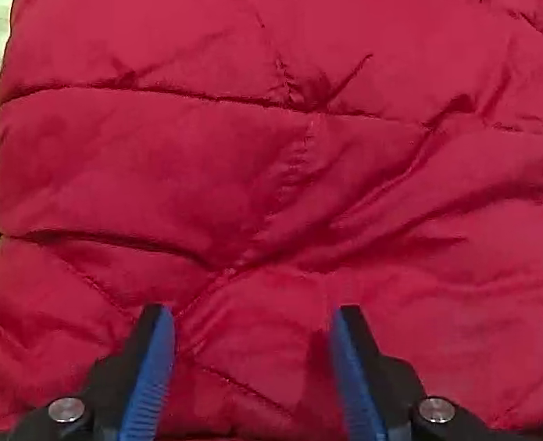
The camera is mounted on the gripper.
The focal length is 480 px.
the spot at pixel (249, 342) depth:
11.9cm
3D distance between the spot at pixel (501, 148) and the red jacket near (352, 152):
4.9cm
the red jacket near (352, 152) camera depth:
13.0cm
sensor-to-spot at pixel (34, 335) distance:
11.6cm
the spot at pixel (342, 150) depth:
13.0cm
